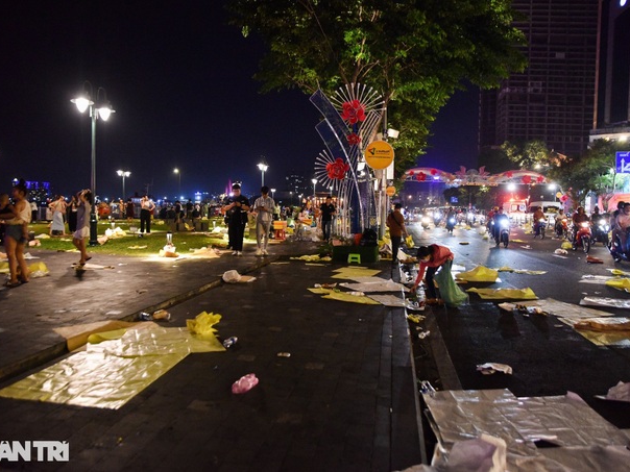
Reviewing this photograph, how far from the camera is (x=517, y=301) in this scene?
348 inches

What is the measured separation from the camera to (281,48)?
1850 centimetres

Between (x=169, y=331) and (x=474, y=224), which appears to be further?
(x=474, y=224)

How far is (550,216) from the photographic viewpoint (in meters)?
51.2

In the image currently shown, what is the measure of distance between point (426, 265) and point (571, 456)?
17.1 feet

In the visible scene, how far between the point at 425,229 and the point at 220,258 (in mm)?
28299

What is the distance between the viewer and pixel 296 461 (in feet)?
9.69

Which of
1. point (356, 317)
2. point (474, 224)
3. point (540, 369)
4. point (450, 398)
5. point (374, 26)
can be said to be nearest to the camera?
point (450, 398)

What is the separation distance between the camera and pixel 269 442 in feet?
10.5

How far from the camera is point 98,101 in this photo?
18386mm

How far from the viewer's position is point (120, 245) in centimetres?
1784

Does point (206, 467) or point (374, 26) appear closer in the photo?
point (206, 467)

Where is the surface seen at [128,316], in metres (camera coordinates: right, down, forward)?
(-2.41, 1.04, 6.54)

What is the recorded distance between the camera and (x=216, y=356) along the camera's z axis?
5.07 meters

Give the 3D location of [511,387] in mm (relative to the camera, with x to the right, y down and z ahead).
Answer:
(1817, 1398, 4607)

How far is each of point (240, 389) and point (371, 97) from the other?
17143mm

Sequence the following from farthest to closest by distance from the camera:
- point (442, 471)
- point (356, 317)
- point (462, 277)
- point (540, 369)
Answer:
1. point (462, 277)
2. point (356, 317)
3. point (540, 369)
4. point (442, 471)

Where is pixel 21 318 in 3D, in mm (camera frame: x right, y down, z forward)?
(-3712, 1043, 6423)

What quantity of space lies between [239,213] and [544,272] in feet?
29.2

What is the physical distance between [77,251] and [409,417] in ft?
46.7

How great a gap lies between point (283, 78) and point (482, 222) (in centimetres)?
3738

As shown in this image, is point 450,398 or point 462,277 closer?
point 450,398

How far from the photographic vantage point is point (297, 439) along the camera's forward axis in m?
3.24
